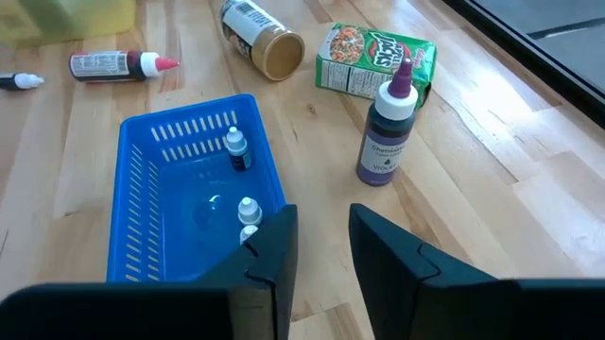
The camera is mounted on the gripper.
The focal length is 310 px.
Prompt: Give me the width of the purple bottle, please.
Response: 0.033 metres

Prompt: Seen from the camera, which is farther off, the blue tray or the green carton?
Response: the green carton

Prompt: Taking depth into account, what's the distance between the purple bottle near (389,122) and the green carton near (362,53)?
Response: 0.145 metres

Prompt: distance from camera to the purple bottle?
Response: 0.219 metres

